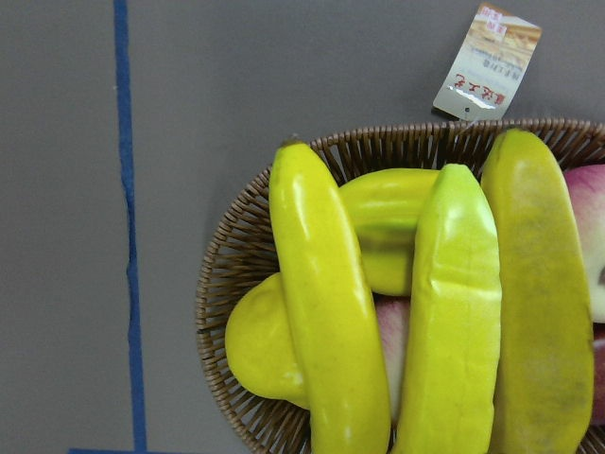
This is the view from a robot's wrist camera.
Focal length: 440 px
Comparing how far the spot at pixel (279, 123) and the spot at pixel (328, 153) are from the camera, the nearer is the spot at pixel (328, 153).
The spot at pixel (463, 389) has a depth from the camera of 18.1 centimeters.
Of the spot at pixel (390, 344) and the spot at pixel (6, 379), the more remote from the camera is the spot at pixel (6, 379).
From the viewpoint of this photo, the spot at pixel (445, 379) is 18.1 centimeters away.
The spot at pixel (14, 122) has a depth from the camera of 31.2 centimeters.
From the spot at pixel (463, 389) to the spot at pixel (328, 153) it is 14.0 centimeters.
